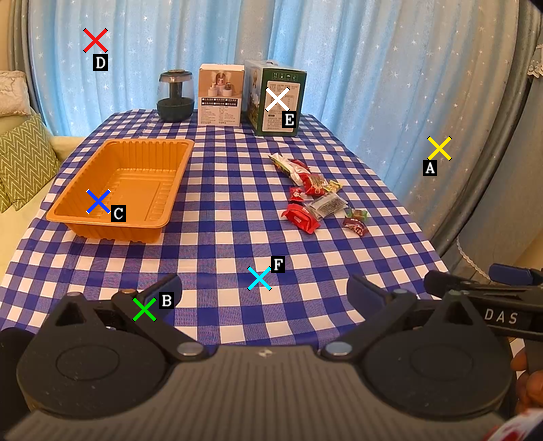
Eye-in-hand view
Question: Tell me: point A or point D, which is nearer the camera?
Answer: point D

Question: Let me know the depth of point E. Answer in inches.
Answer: 25.3

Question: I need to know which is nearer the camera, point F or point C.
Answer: point F

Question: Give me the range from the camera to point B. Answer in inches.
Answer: 3.0

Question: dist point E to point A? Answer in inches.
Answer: 36.1

